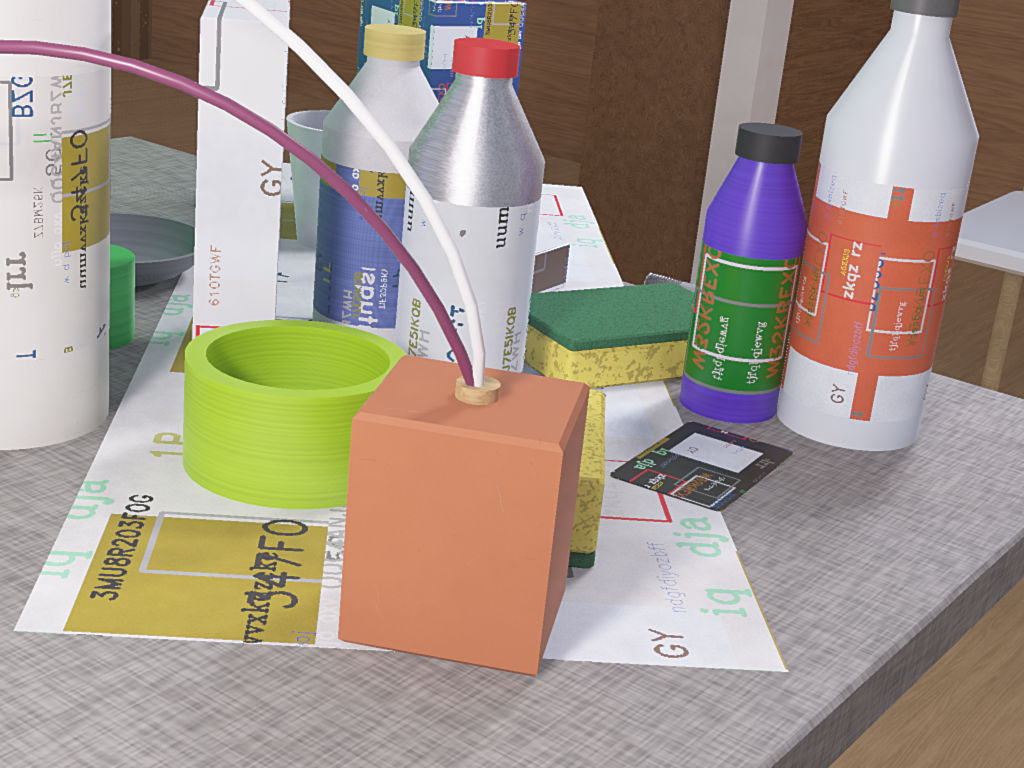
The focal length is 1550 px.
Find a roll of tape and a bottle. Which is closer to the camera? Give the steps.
Roll of tape: pixel (278, 425), depth ≈ 60.5 cm
Bottle: pixel (747, 281), depth ≈ 73.0 cm
Comparison: 60.5 < 73.0
Answer: roll of tape
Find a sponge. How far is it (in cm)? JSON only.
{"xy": [610, 334], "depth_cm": 77.5}
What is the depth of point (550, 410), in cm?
51.5
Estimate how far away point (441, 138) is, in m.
0.697
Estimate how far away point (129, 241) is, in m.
0.909
